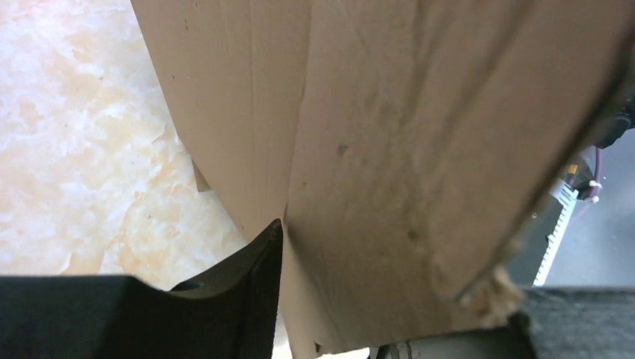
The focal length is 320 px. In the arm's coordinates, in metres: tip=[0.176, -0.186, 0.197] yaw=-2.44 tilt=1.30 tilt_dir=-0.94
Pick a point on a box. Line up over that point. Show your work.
Box: pixel (384, 120)
Spot straight below the gripper: (272, 276)
Gap right in the image ≈ -0.011 m, after correcting for the viewing angle (in raw pixels, the point is right of the landing spot)
Gap up in the image ≈ -0.005 m, after correcting for the viewing angle (in raw pixels, the point is above the landing spot)
Image right, in the arm's axes = (cos(yaw), sin(yaw)) = (cos(-2.44), sin(-2.44)) = (-0.764, -0.645)
Image up, in the arm's axes = (-sin(yaw), cos(yaw)) = (0.645, -0.764)
Move = gap right × image right + gap up × image up = -0.011 × (-0.764, -0.645) + (-0.005) × (0.645, -0.764) = (0.005, 0.011) m
Target = tip + move = (0.176, -0.186) + (0.005, 0.011) = (0.181, -0.175) m
Length of the move = √(0.005² + 0.011²) = 0.012 m
Lined up to begin with (within 0.02 m)? 0.012 < 0.02, so yes
